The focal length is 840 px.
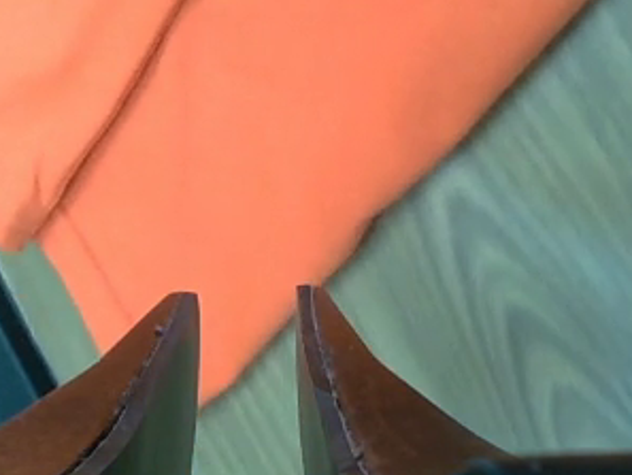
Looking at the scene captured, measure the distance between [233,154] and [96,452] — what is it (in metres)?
0.16

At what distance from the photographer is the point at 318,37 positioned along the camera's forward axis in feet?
0.67

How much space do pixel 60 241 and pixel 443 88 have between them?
15.8cm

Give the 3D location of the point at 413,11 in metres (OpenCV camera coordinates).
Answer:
(0.022, -0.050, 0.187)

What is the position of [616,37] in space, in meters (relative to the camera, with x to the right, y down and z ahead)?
(0.059, -0.039, 0.166)

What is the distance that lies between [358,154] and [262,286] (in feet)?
0.18

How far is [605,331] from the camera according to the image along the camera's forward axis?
0.19 meters

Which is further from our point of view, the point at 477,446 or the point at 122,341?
the point at 122,341

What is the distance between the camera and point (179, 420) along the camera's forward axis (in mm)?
126

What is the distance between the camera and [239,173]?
232 millimetres

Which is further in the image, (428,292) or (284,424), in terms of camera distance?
(284,424)

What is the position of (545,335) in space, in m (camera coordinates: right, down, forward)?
(0.053, 0.022, 0.197)

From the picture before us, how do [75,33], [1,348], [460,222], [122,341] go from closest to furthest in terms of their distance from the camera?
[122,341] < [460,222] < [75,33] < [1,348]

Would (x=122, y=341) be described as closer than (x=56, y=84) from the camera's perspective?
Yes

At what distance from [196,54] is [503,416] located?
123 mm

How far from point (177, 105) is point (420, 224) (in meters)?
0.08

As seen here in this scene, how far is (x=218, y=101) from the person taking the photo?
0.745ft

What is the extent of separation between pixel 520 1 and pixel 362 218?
66mm

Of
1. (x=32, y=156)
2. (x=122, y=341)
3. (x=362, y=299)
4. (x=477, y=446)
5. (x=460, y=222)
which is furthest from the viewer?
(x=32, y=156)

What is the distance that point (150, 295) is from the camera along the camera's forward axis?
271 mm

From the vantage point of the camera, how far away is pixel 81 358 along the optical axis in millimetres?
305

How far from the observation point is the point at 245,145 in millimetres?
227

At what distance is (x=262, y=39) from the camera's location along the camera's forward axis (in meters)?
0.21
